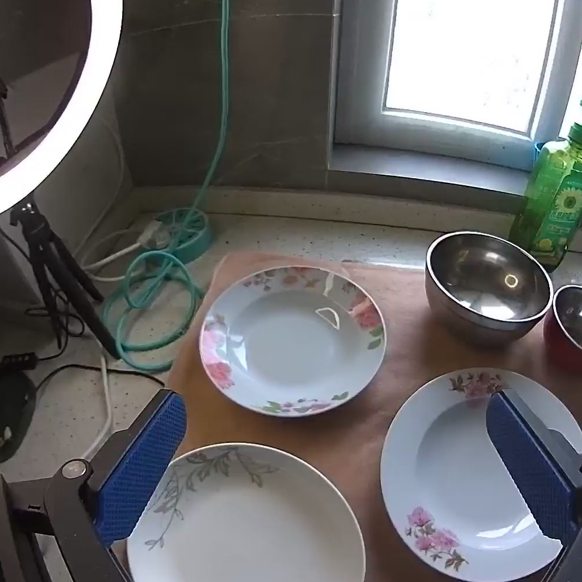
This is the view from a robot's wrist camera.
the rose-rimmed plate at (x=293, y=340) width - 18 centimeters
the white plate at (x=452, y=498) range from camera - 25 centimeters
